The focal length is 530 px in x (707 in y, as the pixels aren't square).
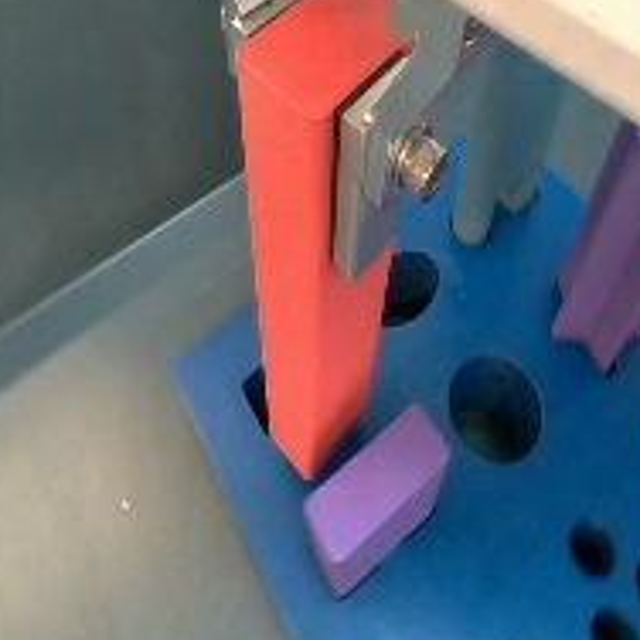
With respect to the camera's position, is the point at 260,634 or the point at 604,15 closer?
the point at 604,15

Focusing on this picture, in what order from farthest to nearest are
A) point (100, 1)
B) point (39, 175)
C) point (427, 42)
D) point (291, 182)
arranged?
point (39, 175)
point (100, 1)
point (291, 182)
point (427, 42)

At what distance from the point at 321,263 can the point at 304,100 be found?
39 mm

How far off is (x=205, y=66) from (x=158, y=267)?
0.107 metres

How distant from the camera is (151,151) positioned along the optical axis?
0.349m

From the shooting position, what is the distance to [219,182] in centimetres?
38.7

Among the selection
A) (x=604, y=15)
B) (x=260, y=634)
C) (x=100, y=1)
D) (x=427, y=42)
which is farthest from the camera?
(x=100, y=1)

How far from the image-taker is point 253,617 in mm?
272

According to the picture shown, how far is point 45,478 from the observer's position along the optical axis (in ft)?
1.004

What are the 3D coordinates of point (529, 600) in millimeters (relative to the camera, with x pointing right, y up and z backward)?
(86, -87, -224)

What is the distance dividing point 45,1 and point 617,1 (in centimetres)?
30.4

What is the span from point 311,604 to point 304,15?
177 millimetres

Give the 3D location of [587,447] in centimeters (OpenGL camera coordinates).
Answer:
(12.1, -4.4, -24.8)

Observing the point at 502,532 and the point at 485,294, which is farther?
the point at 485,294

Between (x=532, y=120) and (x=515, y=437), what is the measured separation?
123 millimetres

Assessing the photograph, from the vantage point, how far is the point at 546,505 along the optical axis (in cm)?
23.9

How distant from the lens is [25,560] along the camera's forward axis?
28.8 cm

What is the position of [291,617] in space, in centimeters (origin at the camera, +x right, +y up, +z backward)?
(-1.2, -9.4, -22.5)

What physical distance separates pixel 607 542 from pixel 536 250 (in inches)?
4.58

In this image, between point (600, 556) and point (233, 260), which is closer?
point (600, 556)

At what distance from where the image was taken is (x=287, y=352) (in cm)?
18.1

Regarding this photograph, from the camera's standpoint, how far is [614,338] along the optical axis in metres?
0.247

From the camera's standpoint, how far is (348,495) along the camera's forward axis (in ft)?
0.631
